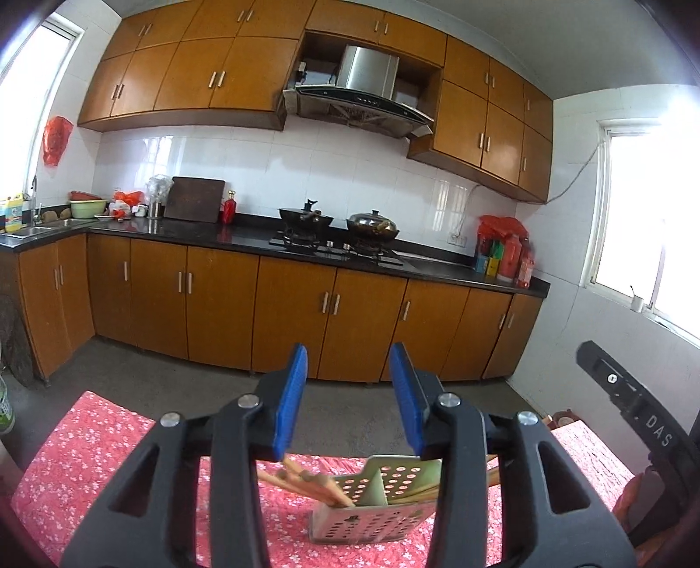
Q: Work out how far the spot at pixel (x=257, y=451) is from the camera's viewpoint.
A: About 6.2 cm
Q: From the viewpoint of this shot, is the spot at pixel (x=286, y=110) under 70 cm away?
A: Nope
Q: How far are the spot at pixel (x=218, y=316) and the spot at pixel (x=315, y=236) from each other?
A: About 68.4 cm
